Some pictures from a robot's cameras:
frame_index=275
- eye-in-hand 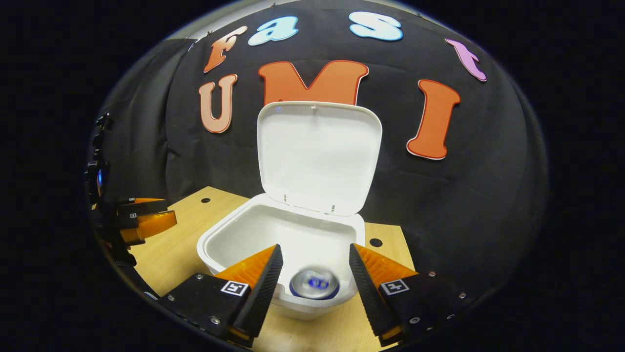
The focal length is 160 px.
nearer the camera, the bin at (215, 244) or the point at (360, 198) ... The bin at (215, 244)
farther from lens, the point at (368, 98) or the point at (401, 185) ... The point at (401, 185)
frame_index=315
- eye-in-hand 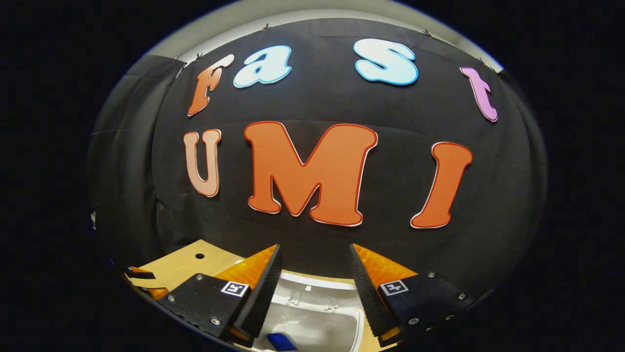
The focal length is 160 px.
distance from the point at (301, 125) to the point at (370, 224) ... 349 mm
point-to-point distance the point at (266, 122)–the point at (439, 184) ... 502 mm
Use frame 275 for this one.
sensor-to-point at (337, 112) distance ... 191 mm
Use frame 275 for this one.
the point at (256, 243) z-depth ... 274 mm
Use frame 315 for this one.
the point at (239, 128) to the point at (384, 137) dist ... 403 mm
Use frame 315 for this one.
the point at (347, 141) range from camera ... 345 mm
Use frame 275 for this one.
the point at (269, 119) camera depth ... 219 mm
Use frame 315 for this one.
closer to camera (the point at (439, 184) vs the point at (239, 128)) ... The point at (439, 184)
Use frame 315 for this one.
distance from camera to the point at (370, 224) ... 396 mm
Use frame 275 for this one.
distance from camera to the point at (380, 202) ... 539 mm
